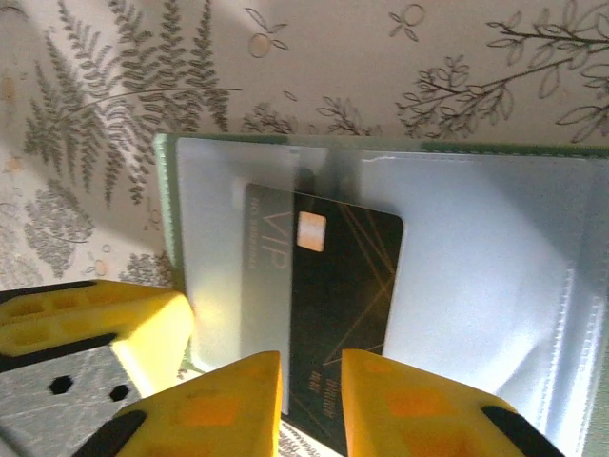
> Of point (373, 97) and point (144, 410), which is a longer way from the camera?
Point (373, 97)
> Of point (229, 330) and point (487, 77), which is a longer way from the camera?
Point (229, 330)
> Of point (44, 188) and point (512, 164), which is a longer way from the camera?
Point (44, 188)
